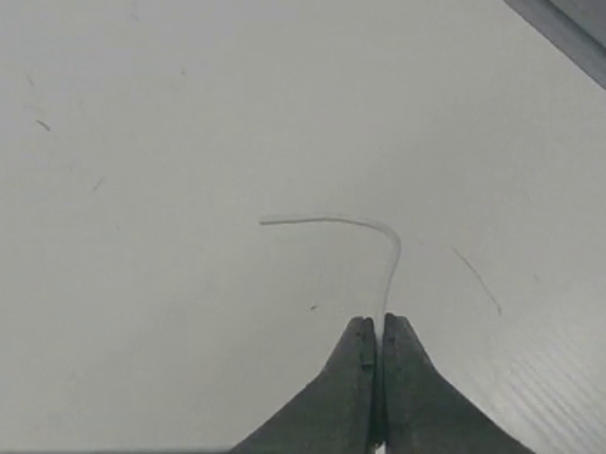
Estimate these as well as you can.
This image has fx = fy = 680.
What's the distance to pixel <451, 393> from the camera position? Somewhere near 9.8 centimetres.
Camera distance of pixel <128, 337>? I'd estimate 42.2 centimetres.
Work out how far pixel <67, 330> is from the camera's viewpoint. Pixel <67, 330> sits about 43.5 centimetres away.
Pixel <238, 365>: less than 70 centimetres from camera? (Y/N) Y.
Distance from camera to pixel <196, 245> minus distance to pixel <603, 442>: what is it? Pixel <196, 245> sits 10.3 centimetres further back.
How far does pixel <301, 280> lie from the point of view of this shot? 40.6 centimetres, roughly.
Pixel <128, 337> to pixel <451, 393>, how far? Best guess: 35.0 centimetres.
